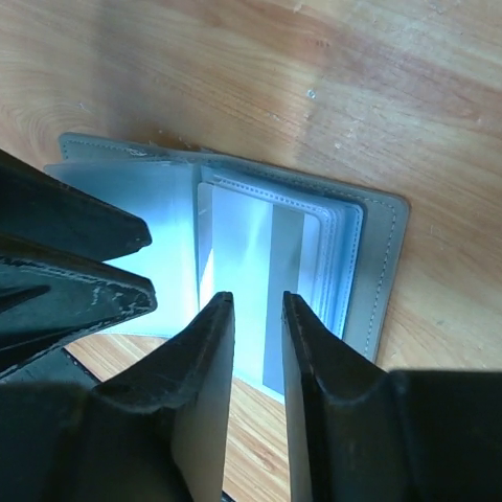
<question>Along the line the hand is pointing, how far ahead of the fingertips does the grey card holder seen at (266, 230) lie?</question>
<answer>30mm</answer>
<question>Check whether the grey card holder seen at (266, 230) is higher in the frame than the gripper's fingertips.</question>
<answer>yes</answer>
